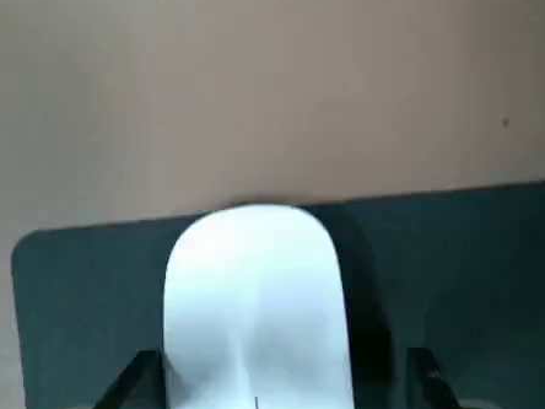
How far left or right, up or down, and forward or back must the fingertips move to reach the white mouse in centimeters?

0.8 centimeters left, 1.6 centimeters up and 1.1 centimeters back

